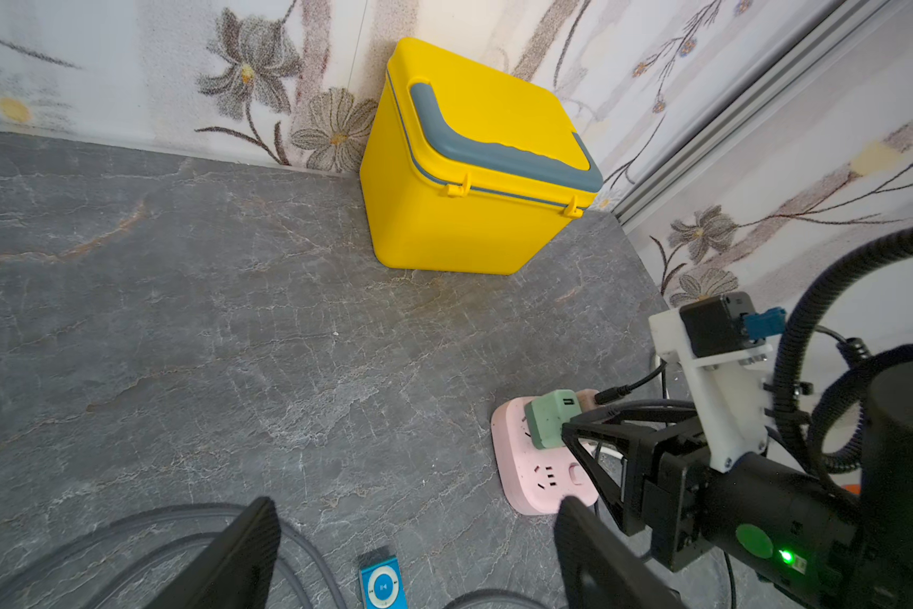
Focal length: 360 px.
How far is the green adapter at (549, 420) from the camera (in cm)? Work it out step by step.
Real size ≈ 4.7 cm
Edge pixels: (528, 427), (581, 411)
Apparent size = √((581 - 528)² + (427 - 411)²) = 55 px
Depth = focal length × real size / apparent size = 360 × 4.7 / 55 = 30.8 cm
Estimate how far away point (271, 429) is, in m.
0.275
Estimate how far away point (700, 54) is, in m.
0.507
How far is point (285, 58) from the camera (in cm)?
34.8
